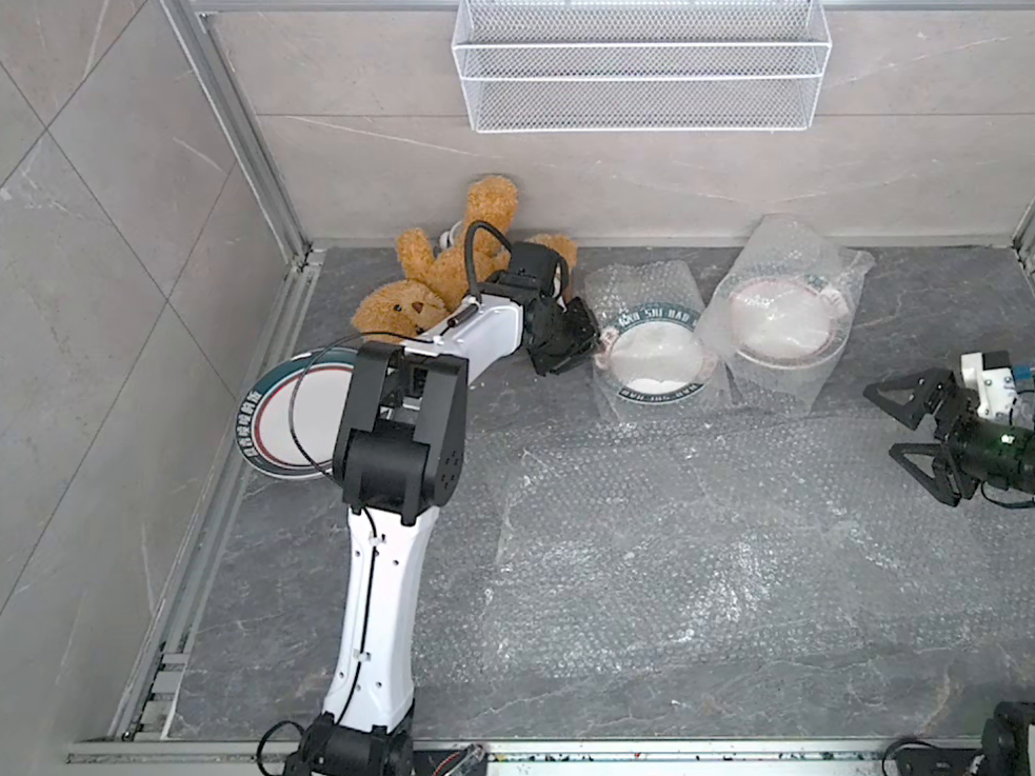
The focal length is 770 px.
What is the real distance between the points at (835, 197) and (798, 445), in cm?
42.3
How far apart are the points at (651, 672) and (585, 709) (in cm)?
7.8
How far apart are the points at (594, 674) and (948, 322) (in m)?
0.707
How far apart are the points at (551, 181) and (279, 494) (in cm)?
57.4
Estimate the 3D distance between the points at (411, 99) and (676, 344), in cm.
50.0
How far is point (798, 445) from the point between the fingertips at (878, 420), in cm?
18.9
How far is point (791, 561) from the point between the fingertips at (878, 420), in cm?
20.8
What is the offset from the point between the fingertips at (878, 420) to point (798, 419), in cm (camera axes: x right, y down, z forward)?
-4.0, 2.8, 20.5
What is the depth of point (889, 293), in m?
1.174
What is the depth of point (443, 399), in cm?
62.8
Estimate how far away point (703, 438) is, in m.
1.002
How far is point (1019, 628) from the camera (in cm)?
85.3
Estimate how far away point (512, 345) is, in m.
0.819
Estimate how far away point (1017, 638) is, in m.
0.850
